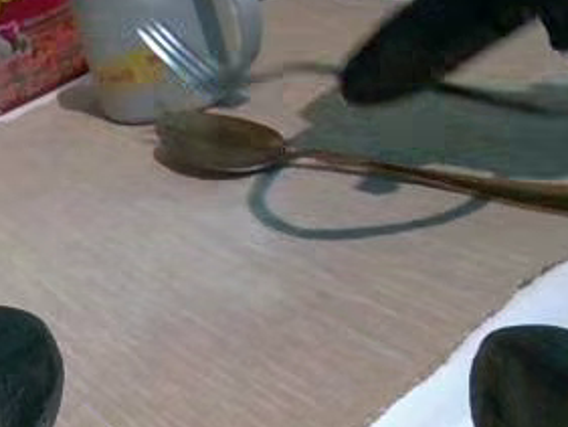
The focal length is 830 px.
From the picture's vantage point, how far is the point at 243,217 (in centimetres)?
31.0

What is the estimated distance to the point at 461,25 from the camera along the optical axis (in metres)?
0.271

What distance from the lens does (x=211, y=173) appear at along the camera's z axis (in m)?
0.349

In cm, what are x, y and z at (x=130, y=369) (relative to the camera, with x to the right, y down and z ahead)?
(-4.6, 4.6, 24.0)

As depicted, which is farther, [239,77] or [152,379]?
[239,77]

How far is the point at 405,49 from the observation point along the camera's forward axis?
11.10 inches

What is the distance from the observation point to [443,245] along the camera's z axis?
0.886 feet

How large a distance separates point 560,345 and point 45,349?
5.8 centimetres

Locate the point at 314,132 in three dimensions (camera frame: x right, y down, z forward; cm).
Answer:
(1.2, -3.4, 36.1)

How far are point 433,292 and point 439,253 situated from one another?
0.020 metres

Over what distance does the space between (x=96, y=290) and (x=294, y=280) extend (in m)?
0.071

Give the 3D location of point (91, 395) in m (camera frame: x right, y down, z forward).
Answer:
(-0.056, 0.053, 0.232)

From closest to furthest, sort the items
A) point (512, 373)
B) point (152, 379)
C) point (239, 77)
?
point (512, 373), point (152, 379), point (239, 77)

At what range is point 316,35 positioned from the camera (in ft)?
1.559

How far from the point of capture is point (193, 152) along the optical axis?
355mm

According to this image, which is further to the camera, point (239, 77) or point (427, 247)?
point (239, 77)

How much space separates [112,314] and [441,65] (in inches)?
5.34

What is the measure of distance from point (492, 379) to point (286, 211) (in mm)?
208

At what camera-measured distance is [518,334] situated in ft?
0.325

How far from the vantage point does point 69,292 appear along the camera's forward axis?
0.285 metres

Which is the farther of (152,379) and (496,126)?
(496,126)

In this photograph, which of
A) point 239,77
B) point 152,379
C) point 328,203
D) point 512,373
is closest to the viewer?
point 512,373

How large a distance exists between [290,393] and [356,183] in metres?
0.115
